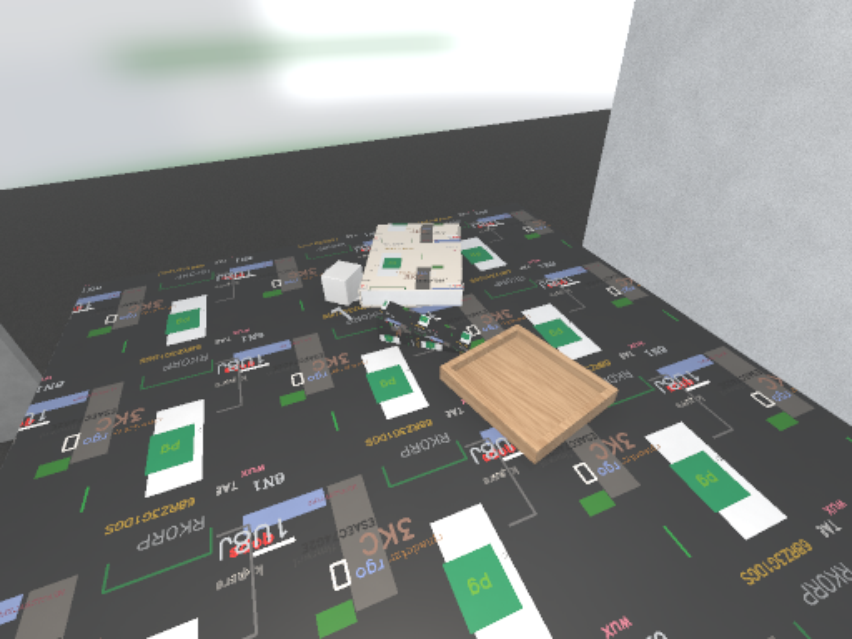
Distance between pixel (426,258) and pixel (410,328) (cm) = 18
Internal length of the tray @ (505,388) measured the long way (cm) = 13
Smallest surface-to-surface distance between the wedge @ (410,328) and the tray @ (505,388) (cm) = 1
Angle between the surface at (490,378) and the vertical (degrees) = 90
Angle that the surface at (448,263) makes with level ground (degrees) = 0
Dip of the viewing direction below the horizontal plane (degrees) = 37
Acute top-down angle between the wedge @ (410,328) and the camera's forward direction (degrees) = 73
